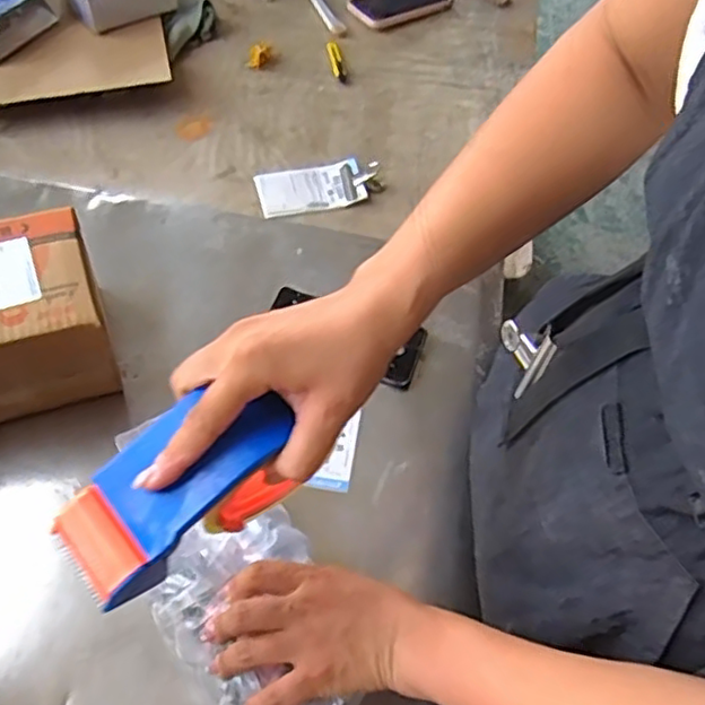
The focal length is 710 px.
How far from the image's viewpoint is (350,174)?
92.5cm

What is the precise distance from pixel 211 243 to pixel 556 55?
0.48 m

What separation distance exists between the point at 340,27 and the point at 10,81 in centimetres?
49.6

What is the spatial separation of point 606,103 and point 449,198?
10.4cm

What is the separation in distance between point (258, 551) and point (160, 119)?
70.8 cm

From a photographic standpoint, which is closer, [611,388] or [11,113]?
[611,388]

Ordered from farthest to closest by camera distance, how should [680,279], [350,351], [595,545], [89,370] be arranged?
[89,370] → [595,545] → [350,351] → [680,279]

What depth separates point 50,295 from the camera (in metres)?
0.60

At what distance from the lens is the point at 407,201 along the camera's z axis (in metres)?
0.91

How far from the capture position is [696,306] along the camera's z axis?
27.4 cm

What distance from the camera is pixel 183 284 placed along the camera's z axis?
29.94 inches

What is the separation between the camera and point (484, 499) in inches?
22.22

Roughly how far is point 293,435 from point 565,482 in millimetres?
175

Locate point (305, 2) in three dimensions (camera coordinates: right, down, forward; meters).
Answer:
(-0.077, -0.564, 1.163)

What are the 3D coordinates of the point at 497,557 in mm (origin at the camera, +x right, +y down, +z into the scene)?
(107, 152, 528)

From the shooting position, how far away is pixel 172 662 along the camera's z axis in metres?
0.55

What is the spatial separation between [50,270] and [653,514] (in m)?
0.51

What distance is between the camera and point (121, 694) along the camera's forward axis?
0.53 m

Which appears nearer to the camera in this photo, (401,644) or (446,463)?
(401,644)

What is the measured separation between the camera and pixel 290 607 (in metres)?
0.46

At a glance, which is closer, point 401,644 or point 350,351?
point 350,351

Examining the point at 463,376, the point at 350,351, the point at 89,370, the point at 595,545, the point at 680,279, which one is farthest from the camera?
the point at 463,376

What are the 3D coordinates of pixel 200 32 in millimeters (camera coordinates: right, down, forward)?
(-232, -487, 1084)
